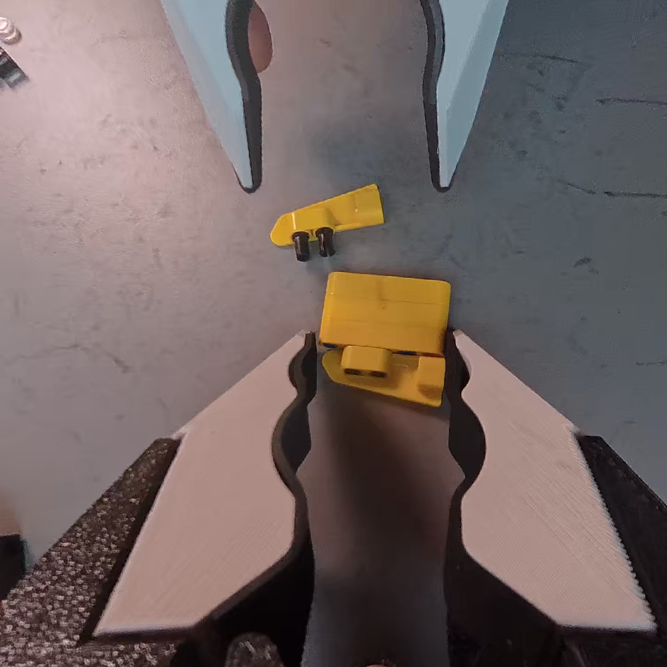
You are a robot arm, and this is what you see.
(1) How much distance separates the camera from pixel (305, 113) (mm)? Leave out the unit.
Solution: 189
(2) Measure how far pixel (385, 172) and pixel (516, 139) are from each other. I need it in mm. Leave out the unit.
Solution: 48
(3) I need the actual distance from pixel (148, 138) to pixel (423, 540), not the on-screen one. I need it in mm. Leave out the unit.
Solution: 170
